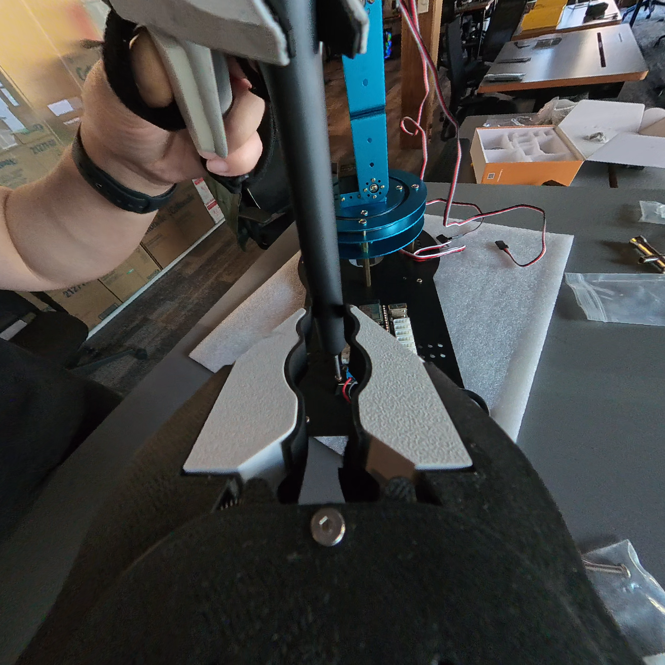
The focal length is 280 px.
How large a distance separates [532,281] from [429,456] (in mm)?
273

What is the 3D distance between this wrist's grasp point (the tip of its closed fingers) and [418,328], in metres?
0.121

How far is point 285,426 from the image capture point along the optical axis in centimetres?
7.3

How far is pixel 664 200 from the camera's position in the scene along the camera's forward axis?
12.27 inches

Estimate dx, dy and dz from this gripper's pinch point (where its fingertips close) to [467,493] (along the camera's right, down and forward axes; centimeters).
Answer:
(3.0, 4.7, -9.4)

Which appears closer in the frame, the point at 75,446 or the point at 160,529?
the point at 160,529

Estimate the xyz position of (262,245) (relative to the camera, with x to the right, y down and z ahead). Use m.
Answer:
(-0.406, -0.503, 1.606)

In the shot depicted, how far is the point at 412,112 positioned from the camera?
2.863 metres

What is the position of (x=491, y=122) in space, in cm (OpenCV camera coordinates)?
(80.5, -106.3, 141.1)

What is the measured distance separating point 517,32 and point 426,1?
3.265 ft

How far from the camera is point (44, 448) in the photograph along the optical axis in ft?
0.760

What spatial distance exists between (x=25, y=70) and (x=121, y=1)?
2487 millimetres

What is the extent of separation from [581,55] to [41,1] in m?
3.085

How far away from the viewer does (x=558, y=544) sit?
2.02 inches

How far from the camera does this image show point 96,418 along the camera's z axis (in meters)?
0.280

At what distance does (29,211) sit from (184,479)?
33.0cm

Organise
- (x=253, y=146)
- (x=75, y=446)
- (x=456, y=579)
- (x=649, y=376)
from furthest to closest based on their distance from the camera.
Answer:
1. (x=75, y=446)
2. (x=649, y=376)
3. (x=253, y=146)
4. (x=456, y=579)

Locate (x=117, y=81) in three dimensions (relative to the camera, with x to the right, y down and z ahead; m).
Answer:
(-0.082, -0.096, 0.107)

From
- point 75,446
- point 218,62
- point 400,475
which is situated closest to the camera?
point 400,475

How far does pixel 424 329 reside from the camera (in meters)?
0.243

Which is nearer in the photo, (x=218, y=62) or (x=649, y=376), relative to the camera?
(x=218, y=62)

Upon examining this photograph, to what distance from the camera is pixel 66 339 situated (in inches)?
51.30

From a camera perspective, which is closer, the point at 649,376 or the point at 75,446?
the point at 649,376

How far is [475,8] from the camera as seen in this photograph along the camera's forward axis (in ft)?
13.723

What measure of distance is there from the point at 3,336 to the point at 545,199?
2.299 m

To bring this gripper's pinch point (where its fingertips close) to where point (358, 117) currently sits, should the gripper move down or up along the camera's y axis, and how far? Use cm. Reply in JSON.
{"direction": "up", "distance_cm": 14.2}

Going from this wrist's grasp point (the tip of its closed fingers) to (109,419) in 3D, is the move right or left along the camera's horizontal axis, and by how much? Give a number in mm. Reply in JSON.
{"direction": "left", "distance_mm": 199}
